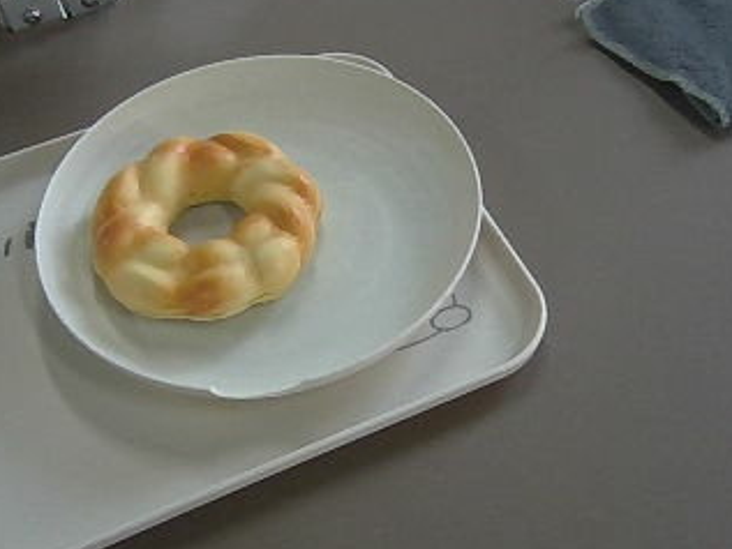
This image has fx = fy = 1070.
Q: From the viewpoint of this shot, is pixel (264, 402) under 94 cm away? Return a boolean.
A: true
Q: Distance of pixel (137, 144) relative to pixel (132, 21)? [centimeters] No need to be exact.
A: 12 cm
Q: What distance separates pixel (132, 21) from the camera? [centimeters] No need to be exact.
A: 62 cm
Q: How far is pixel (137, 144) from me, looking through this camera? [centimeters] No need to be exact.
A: 53 cm
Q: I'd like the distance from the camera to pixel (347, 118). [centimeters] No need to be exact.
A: 54 cm
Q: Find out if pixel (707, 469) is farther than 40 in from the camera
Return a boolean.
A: false
